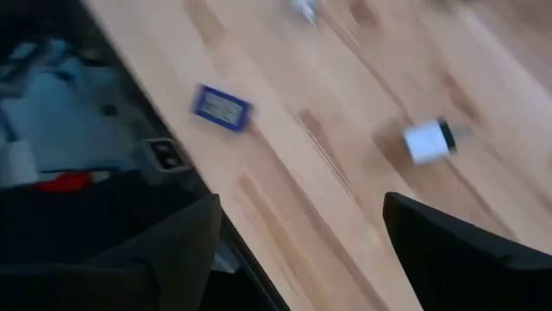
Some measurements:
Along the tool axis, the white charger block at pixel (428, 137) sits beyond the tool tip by 12.7 centimetres.
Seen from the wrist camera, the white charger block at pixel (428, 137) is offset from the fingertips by 11.1 centimetres right.
